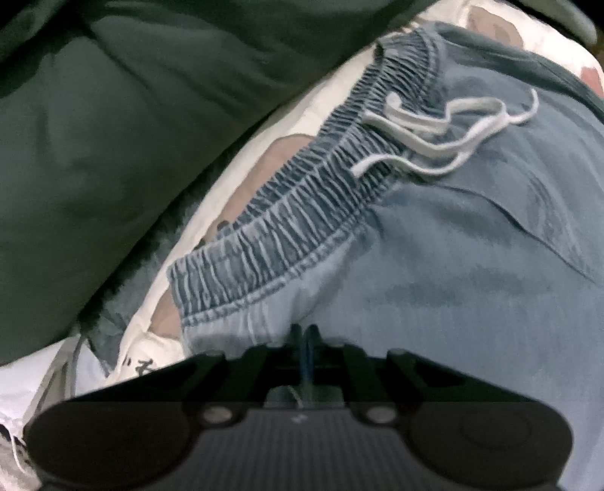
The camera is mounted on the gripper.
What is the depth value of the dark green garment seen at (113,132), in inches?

Approximately 4.8 in

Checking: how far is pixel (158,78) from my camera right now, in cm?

Approximately 12.2 cm

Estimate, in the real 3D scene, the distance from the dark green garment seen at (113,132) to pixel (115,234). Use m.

Approximately 0.075 m

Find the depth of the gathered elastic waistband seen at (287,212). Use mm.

Approximately 155 mm

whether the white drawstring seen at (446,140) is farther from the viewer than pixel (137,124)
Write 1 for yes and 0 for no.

1

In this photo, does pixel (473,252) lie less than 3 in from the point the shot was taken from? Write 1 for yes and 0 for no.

0

